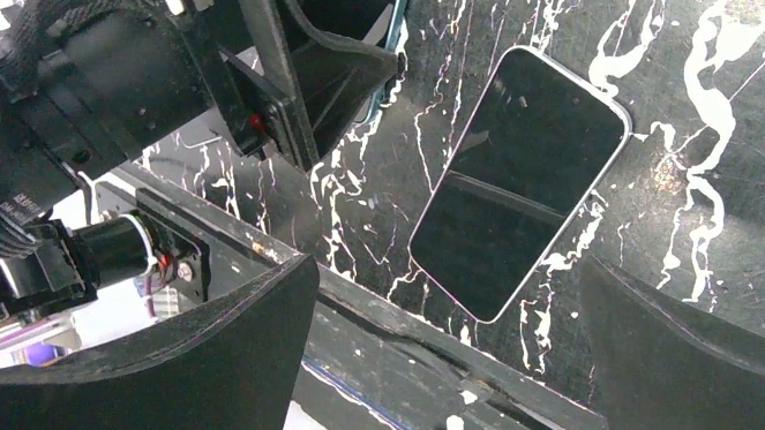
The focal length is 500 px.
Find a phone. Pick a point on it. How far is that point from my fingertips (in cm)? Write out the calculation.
Where the fingertips would meet: pixel (447, 268), depth ≈ 14.9 cm
Phone: pixel (542, 143), depth ≈ 23.9 cm
Forward = object depth − fingertip depth = 23.9 − 14.9 = 9.0 cm
Right of the fingertips ≈ 4.5 cm
Down from the fingertips ≈ -4.8 cm
Total distance = √(forward² + right² + down²) = √(9.0² + 4.5² + (-4.8)²) = 11.1 cm
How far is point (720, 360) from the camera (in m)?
0.07
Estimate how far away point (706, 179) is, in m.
0.21
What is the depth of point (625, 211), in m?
0.23
